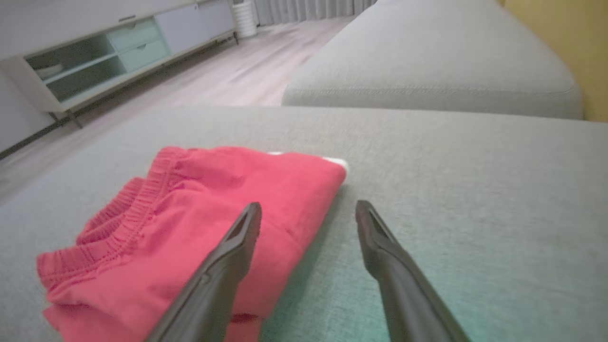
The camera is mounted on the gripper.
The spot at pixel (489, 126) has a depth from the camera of 223 millimetres.
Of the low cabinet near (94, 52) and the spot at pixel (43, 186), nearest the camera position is the spot at pixel (43, 186).
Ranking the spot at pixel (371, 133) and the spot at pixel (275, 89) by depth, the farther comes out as the spot at pixel (275, 89).
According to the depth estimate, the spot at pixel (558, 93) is 343 millimetres from the camera.
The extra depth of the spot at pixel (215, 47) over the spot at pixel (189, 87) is 1081 millimetres.
